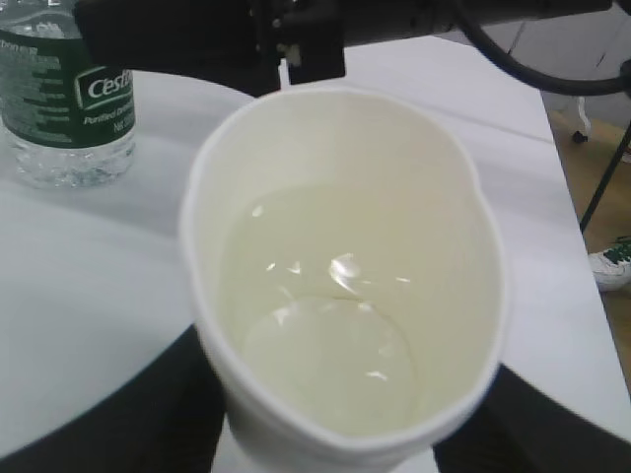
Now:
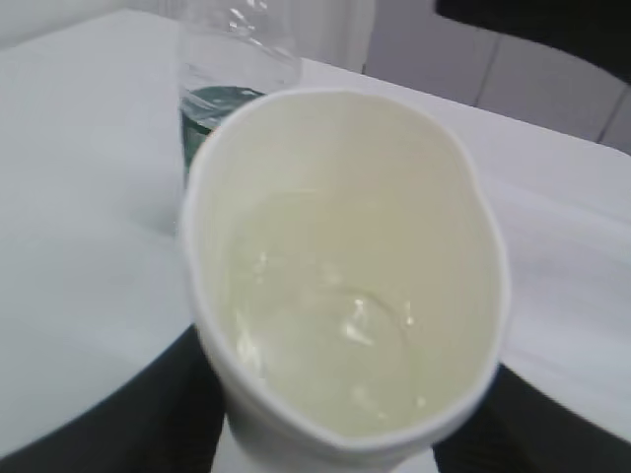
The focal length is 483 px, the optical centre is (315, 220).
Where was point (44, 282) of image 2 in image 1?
out of view
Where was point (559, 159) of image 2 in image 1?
[451, 70]
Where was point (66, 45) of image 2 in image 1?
out of view
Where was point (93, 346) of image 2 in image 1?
out of view
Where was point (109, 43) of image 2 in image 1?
out of view
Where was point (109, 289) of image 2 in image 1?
out of view
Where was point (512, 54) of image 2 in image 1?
out of view
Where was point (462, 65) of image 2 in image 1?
out of view
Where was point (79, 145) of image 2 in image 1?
out of view
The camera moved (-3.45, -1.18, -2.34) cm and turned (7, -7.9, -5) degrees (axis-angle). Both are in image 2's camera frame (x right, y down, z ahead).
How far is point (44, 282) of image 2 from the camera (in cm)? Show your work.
Match in image 1: out of view, so can't triangulate
Estimated depth ~ 25.4 cm
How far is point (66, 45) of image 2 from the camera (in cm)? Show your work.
Match in image 1: out of view, so can't triangulate
Estimated depth ~ 47.7 cm
